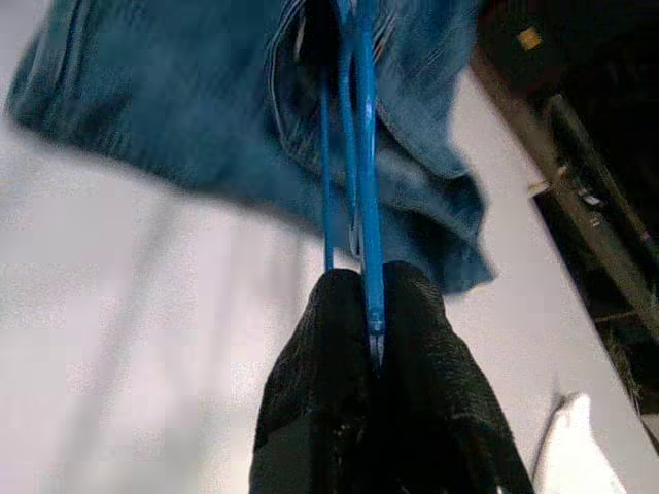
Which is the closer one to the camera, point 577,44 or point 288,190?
point 288,190

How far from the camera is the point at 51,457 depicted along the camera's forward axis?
14.5 centimetres

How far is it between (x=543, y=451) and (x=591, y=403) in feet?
0.505

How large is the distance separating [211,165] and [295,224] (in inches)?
2.67

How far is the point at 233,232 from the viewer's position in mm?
232

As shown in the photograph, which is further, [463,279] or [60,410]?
[463,279]

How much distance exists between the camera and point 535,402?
1.260 feet

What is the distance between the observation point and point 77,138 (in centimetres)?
18.8

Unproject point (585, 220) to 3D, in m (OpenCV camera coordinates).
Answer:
(0.705, -0.058, 1.145)

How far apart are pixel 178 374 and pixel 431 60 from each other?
0.227 m

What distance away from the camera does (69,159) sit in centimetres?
18.7

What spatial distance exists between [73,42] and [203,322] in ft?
0.449

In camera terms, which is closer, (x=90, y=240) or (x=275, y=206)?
(x=90, y=240)

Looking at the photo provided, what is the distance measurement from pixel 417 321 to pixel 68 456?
0.146 m

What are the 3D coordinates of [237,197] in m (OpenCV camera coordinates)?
(-0.053, -0.026, 0.243)

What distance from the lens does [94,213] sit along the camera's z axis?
0.186 metres

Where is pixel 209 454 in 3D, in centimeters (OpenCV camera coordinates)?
(-5.1, 9.1, 17.9)

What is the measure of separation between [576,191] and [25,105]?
50.18 inches

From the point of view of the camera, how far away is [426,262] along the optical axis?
1.042 ft

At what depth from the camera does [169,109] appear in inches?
8.13

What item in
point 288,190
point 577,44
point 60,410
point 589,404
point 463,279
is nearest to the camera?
point 60,410

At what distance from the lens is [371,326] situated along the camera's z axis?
7.2cm

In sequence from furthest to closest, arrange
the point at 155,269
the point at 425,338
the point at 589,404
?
the point at 589,404 > the point at 155,269 > the point at 425,338
